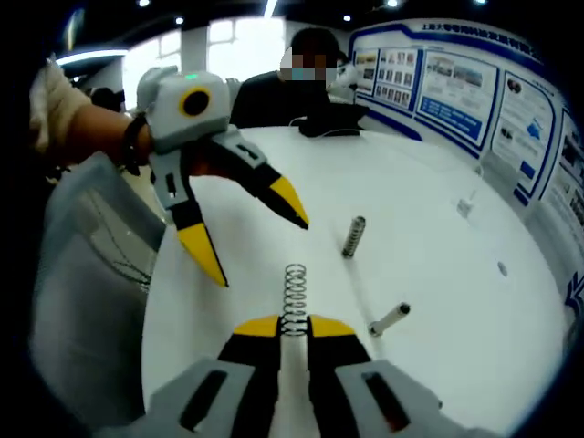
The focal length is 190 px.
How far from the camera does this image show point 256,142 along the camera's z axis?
49.2 cm

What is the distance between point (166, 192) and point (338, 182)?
29.7 cm

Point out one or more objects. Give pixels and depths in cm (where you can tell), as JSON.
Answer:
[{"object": "bare pin", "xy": [391, 319], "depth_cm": 13.1}, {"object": "spring", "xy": [295, 297]}]

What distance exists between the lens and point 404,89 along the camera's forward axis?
6.522 feet

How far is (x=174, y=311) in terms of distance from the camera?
158 mm

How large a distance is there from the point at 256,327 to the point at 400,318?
11.2 centimetres

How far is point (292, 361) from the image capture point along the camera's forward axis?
0.14 m

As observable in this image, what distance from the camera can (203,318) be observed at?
0.16m

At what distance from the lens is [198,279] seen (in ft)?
0.62

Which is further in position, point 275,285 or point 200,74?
point 275,285

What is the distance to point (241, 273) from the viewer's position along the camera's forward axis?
0.663 ft

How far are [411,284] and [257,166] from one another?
0.722ft

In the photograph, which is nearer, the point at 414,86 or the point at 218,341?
the point at 218,341

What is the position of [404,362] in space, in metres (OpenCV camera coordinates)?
(0.109, 0.135, 0.131)

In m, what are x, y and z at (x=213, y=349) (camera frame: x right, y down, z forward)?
(-0.075, 0.113, 0.138)

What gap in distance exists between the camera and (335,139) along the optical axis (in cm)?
55.8

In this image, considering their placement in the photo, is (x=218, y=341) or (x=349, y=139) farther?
(x=349, y=139)

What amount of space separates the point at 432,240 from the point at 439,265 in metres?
0.05
